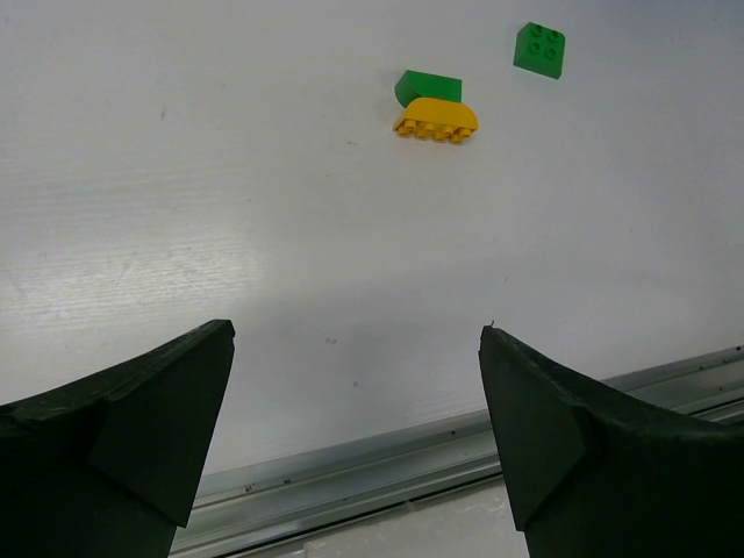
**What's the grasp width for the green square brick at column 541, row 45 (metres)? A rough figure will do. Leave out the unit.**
0.04

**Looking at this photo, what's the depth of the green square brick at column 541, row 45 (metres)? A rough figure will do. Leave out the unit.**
0.40

